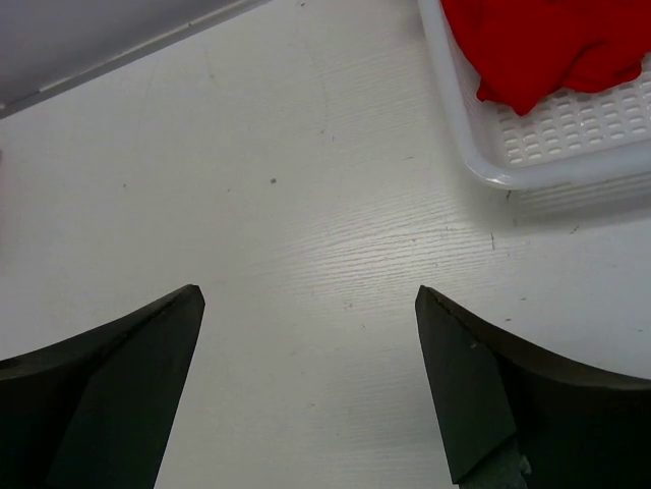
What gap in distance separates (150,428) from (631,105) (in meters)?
0.408

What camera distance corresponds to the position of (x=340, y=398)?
37.8 centimetres

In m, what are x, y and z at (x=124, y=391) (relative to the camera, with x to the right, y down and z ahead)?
(-0.047, 0.033, 0.092)

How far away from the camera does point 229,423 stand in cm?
41.2

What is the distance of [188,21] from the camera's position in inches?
19.95

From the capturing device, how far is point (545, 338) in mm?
328

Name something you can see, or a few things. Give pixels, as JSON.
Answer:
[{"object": "white mesh basket", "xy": [478, 153]}]

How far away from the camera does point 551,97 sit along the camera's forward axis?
34.7cm

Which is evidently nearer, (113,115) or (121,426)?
(121,426)

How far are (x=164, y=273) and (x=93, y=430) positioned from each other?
40.7 cm

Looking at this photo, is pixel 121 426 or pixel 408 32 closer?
pixel 121 426

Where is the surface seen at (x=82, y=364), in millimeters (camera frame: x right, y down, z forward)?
(-47, 22, 77)

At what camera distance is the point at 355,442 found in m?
0.368

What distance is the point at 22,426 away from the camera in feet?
0.201

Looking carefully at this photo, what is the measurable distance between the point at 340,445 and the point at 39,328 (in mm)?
423

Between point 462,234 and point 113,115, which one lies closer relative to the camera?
point 462,234

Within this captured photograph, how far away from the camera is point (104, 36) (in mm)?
521

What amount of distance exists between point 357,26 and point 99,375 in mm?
436
